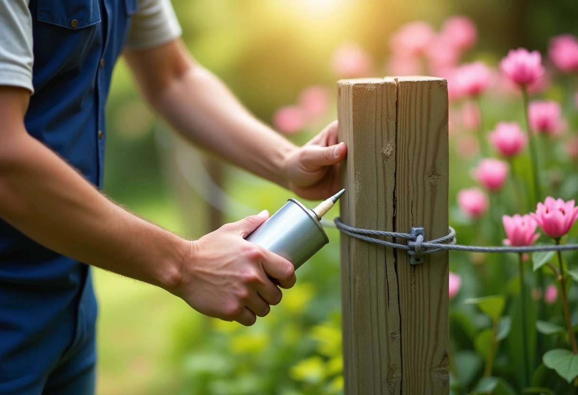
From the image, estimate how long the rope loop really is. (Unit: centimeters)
10.4 cm.
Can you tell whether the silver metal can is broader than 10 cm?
No.
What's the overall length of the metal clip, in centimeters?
3.3 cm.
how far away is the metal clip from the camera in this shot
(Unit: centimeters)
76.3 cm.
